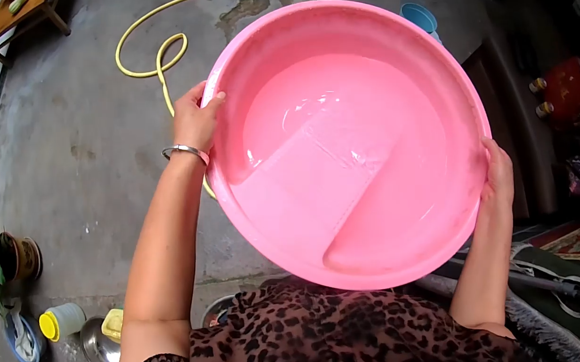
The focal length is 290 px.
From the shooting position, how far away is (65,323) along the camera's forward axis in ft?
3.537

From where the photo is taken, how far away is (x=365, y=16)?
0.484 meters

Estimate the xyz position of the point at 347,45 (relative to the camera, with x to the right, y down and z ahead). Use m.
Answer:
(0.113, -0.270, 0.524)

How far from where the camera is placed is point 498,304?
0.325 m

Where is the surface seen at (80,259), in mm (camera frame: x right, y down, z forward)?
(-1320, 471, 1411)

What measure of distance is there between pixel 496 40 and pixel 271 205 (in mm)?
1575

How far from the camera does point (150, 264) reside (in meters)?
0.304

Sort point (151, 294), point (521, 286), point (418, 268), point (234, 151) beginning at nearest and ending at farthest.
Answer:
1. point (151, 294)
2. point (418, 268)
3. point (234, 151)
4. point (521, 286)

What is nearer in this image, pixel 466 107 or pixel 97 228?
pixel 466 107

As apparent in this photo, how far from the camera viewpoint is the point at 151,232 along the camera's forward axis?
0.316 m

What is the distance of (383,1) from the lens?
1.792 metres

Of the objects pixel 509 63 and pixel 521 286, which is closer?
pixel 521 286

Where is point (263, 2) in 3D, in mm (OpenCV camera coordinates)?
(-194, -1292, 1801)

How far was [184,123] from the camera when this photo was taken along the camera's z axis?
347mm

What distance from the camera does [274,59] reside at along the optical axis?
49.9 cm

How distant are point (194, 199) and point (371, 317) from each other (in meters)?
0.254

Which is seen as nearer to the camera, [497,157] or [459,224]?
[497,157]

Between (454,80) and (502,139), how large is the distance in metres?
1.168

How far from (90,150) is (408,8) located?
7.161 feet

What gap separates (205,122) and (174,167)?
6.8 centimetres

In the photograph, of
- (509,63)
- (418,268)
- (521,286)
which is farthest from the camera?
(509,63)

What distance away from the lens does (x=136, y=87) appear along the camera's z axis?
1665mm

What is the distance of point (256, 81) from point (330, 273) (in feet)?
1.147
